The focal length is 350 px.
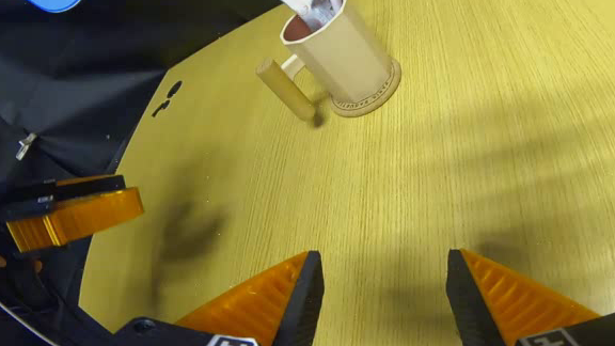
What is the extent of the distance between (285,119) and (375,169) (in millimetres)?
162

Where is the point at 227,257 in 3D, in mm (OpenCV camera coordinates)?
(-85, 103, 348)

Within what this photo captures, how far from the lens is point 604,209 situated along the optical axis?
0.148 metres

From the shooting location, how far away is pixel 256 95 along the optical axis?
0.477m

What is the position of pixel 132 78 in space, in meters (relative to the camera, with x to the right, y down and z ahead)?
(-0.485, -0.258, 0.815)

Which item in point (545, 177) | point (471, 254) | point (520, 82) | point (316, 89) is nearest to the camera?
point (471, 254)

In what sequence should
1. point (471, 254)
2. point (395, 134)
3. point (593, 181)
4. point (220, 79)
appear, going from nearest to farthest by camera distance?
point (471, 254) → point (593, 181) → point (395, 134) → point (220, 79)

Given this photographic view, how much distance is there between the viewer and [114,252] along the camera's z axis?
55.6 centimetres

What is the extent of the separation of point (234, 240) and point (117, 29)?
636 millimetres

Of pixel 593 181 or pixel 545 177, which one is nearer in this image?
pixel 593 181

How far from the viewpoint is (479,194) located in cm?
21.3

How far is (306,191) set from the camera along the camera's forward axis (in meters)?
0.323

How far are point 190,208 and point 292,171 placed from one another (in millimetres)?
178

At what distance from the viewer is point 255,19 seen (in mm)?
636

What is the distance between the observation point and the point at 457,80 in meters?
0.269

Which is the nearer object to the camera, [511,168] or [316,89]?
[511,168]

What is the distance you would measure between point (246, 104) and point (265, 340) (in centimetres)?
42.9

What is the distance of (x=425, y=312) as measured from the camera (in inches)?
7.83

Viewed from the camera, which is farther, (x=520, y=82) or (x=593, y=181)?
(x=520, y=82)

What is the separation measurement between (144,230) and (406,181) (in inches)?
17.06

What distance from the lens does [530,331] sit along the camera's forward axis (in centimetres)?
7.8

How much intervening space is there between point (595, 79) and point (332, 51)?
226 mm

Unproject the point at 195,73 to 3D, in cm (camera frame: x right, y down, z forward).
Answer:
(-24.5, -22.7, 67.7)
